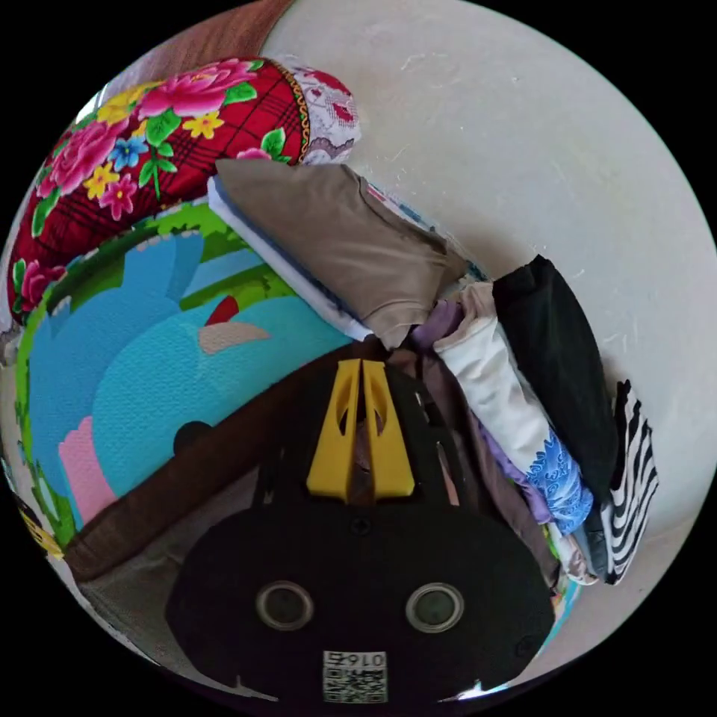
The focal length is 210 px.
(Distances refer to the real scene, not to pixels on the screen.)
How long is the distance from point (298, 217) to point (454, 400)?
373mm

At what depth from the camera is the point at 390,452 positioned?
0.231 feet

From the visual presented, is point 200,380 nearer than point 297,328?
Yes

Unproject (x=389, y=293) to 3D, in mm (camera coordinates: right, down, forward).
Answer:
(38, -98, 268)

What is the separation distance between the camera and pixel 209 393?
20.0 centimetres

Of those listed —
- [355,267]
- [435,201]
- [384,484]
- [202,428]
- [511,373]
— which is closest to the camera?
[384,484]

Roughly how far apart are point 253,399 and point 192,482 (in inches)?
4.51

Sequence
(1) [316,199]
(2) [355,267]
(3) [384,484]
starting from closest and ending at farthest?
(3) [384,484], (2) [355,267], (1) [316,199]

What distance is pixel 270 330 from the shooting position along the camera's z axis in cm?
25.3

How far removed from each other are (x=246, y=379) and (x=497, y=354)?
0.30 m

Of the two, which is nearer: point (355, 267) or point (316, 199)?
point (355, 267)

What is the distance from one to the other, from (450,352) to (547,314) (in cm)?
13.9

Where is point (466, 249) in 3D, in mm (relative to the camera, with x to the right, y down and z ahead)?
(303, -337, 508)

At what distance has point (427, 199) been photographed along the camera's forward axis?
481 mm

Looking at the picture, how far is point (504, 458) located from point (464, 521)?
0.27 meters

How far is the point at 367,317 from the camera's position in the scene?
0.25 metres

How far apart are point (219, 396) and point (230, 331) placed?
0.275ft

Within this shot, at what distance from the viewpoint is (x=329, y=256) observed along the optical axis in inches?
10.63

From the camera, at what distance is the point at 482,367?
232 mm

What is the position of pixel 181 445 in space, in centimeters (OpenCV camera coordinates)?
(-19.0, 8.2, 16.4)

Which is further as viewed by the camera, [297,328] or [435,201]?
[435,201]

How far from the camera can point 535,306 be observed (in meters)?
0.20

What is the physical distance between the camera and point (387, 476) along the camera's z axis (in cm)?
6.3
